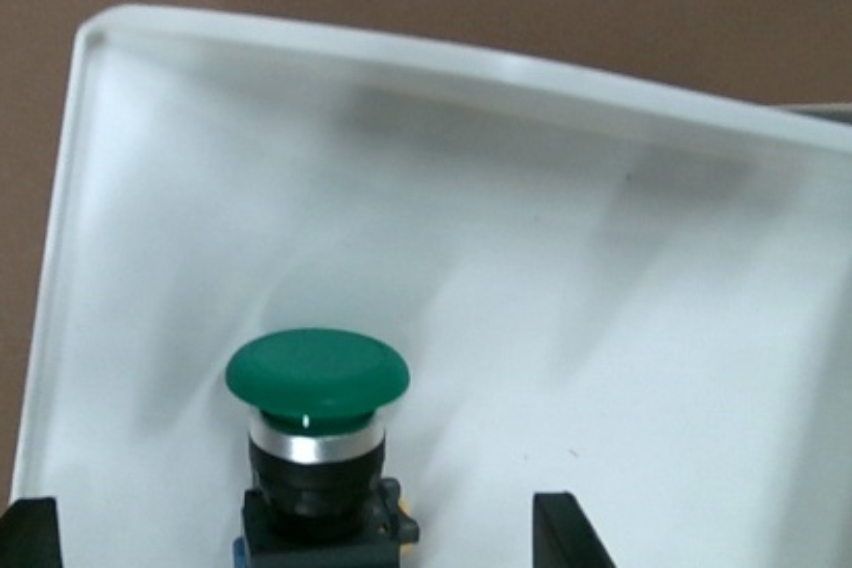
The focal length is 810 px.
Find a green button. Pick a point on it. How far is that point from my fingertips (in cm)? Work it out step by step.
Where the fingertips would meet: at (296, 508), depth ~ 16.4 cm
Green button: at (318, 380), depth ~ 17.0 cm
Ahead = object depth - fingertip depth = 17.0 - 16.4 = 0.6 cm
Right of the fingertips ~ 0.4 cm
Down from the fingertips ~ -2.5 cm
Straight-line distance = sqrt(ahead**2 + right**2 + down**2) = sqrt(0.6**2 + 0.4**2 + (-2.5)**2) = 2.6 cm
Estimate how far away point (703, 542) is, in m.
0.21
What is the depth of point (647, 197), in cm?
19.1
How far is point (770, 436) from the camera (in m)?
0.21
